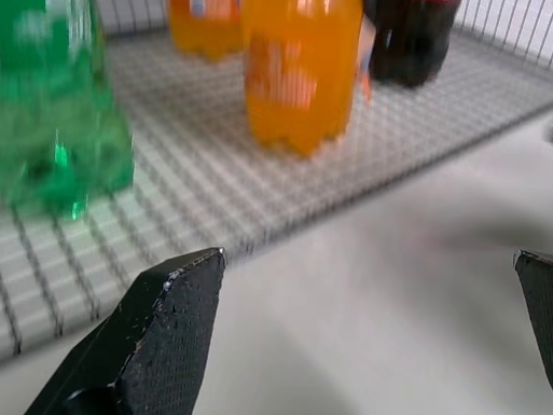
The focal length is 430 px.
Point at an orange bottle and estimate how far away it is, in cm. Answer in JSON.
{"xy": [301, 13], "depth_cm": 19.9}
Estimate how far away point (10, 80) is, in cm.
14.6
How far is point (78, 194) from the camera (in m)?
0.185
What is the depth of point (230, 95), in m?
0.299
